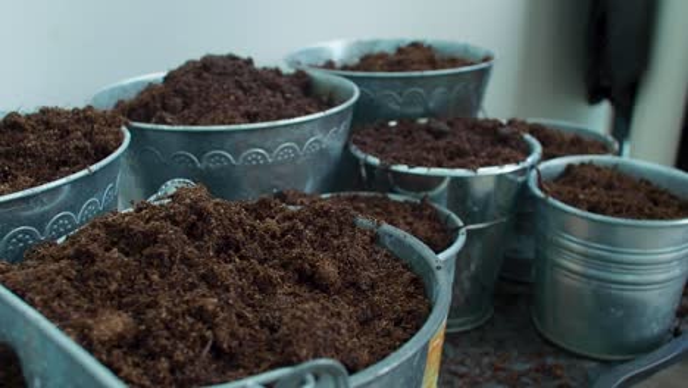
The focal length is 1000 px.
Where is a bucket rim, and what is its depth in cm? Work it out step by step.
Location: (453, 172)
Endpoints: (359, 160), (538, 160)
Span in the image = 538 - 359 = 179 px
True span: about 16.6 cm
Distance from the camera = focal length * true span / span in the image = 1000 * 16.6 / 179 = 92.7 cm
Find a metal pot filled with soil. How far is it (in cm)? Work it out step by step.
Location: (234, 128)
Endpoints: (96, 105), (349, 128)
Span in the image = sqrt((349 - 96)^2 + (128 - 105)^2) = 254 px
True span: about 20.2 cm
Distance from the camera = focal length * true span / span in the image = 1000 * 20.2 / 254 = 79.5 cm
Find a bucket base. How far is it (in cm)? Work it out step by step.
Location: (578, 350)
Endpoints: (532, 322), (641, 354)
Span in the image = sqrt((641 - 532)^2 + (354 - 322)^2) = 114 px
True span: about 10.3 cm
Distance from the camera = focal length * true span / span in the image = 1000 * 10.3 / 114 = 90.4 cm
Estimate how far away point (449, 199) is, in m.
0.89
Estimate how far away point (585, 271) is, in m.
0.89
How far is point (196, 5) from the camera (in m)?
0.92
